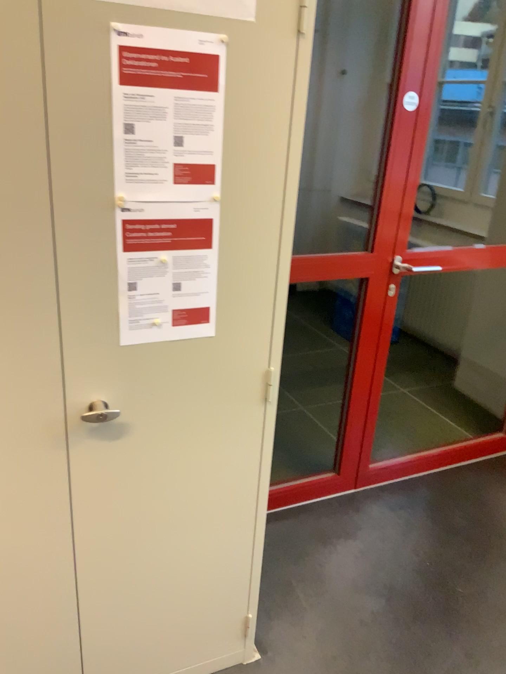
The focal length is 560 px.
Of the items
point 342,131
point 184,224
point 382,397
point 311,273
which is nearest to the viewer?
point 184,224

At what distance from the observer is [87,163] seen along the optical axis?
102 centimetres

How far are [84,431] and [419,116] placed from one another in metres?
1.53

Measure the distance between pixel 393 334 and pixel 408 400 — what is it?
106cm

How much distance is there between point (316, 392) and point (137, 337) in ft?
7.77

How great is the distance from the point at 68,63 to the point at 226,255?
0.46 meters

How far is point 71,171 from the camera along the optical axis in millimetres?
1012

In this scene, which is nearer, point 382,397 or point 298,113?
point 298,113

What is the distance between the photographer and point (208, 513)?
1.45 metres

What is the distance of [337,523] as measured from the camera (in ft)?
7.63

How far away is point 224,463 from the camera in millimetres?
1407

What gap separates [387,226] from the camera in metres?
2.08

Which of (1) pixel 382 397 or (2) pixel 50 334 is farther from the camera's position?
(1) pixel 382 397

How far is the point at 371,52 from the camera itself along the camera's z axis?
181 inches

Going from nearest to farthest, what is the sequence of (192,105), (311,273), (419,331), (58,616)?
(192,105), (58,616), (311,273), (419,331)

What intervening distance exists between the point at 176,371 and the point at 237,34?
686 mm

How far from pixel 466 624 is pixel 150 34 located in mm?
1990

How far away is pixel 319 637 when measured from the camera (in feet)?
5.97

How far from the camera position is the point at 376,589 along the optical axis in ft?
6.63

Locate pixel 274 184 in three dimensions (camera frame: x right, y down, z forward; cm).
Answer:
(5, -31, 118)

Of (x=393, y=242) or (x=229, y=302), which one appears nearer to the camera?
(x=229, y=302)

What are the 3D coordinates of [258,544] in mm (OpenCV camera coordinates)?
(17, 596, 1562)

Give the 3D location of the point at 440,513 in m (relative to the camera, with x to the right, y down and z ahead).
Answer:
(0.81, 0.80, 2.44)
